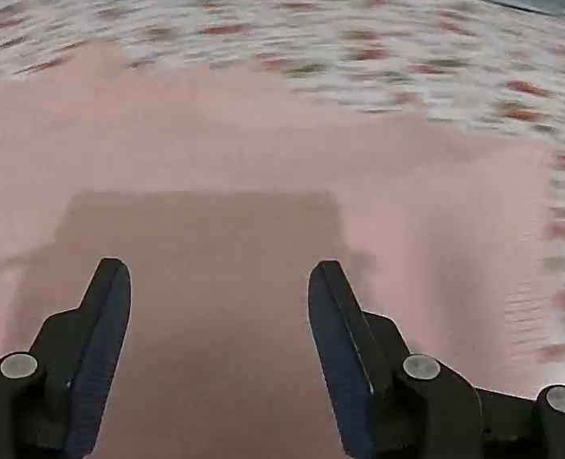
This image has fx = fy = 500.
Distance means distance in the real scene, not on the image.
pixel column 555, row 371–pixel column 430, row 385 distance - 12.9cm
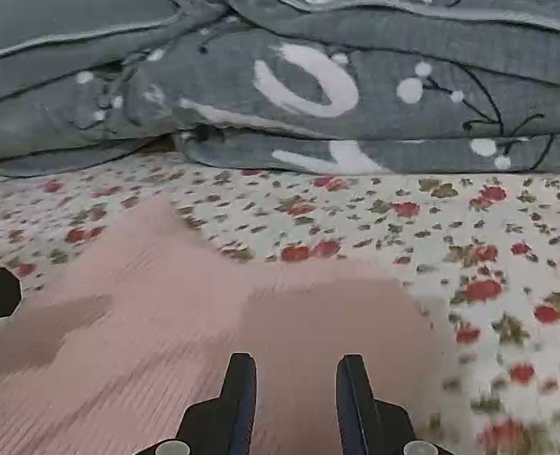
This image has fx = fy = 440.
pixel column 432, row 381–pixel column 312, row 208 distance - 19.4cm
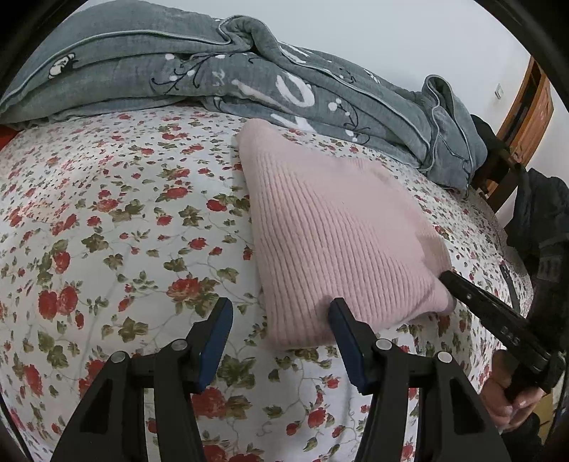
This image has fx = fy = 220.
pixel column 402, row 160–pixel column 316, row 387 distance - 61.5cm
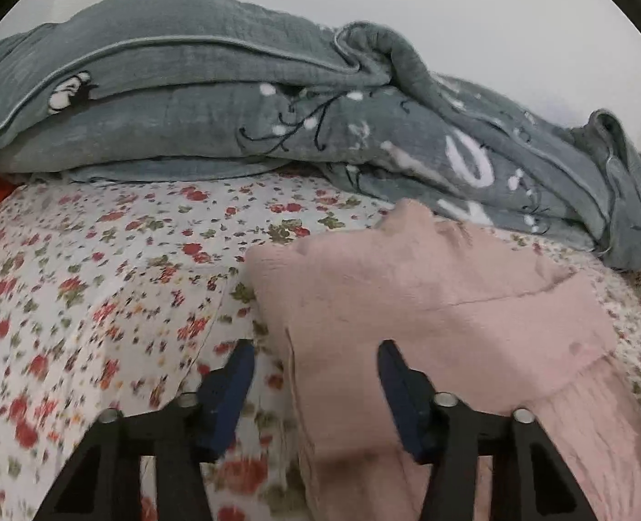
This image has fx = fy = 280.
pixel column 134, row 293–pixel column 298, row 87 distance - 27.8cm
